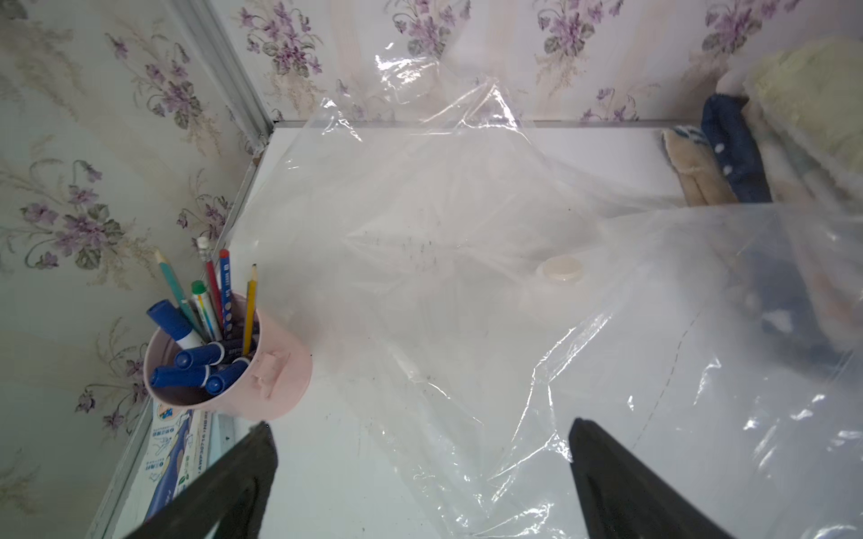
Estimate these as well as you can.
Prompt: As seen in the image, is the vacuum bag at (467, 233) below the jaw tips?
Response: no

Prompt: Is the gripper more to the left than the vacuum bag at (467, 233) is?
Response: yes

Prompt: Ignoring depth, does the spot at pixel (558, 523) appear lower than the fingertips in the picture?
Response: yes

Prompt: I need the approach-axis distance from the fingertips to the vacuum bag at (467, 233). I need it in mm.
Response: 327

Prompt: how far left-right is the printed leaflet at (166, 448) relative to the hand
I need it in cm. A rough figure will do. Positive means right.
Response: -24

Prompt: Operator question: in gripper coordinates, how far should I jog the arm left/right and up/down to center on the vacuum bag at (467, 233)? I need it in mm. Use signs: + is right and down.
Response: (54, 61)

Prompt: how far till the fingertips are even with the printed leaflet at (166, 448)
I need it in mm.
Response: 111

